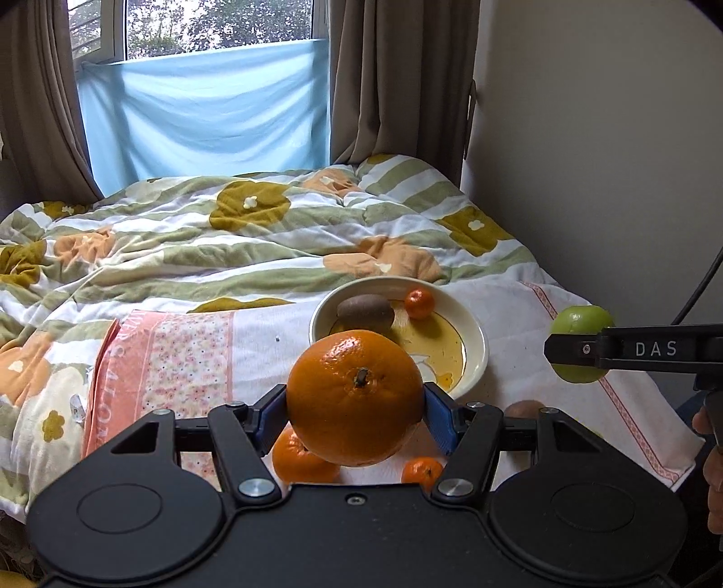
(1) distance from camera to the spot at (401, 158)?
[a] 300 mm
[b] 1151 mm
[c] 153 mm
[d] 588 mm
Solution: [b] 1151 mm
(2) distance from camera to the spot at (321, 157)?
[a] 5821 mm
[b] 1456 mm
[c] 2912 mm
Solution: [b] 1456 mm
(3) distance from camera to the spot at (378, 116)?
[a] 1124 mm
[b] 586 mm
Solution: [a] 1124 mm
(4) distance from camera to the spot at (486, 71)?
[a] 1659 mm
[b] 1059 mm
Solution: [b] 1059 mm
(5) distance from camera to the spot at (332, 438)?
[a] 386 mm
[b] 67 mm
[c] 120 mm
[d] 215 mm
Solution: [c] 120 mm
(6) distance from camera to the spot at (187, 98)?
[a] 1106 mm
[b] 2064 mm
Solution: [a] 1106 mm
